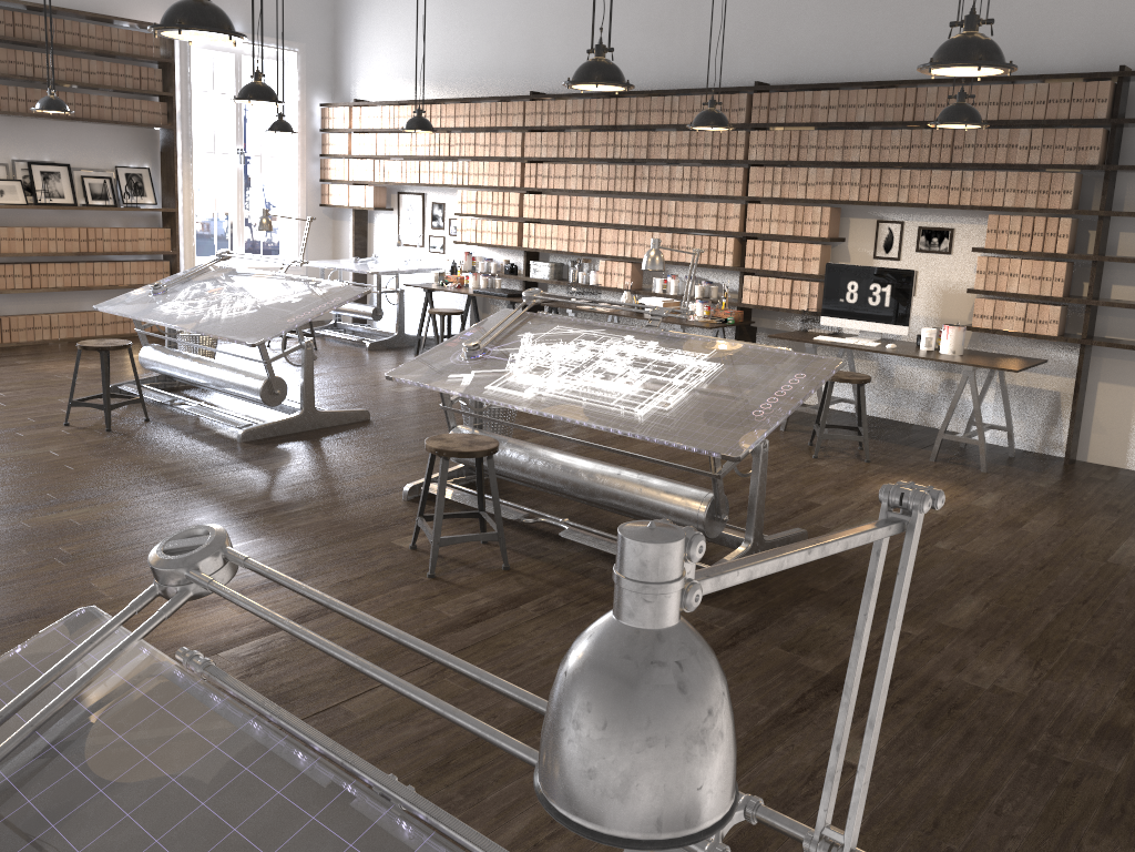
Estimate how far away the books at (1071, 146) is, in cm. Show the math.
Opposite edges: (1074, 127), (1069, 165)
True size ≈ 23.8 cm
Size in pixels = √((1074 − 1069)² + (165 − 127)²) = 38 px
Focal length ≈ 980 px
Depth = focal length × true size / size in pixels = 980 × 23.8 / 38 = 613.8 cm
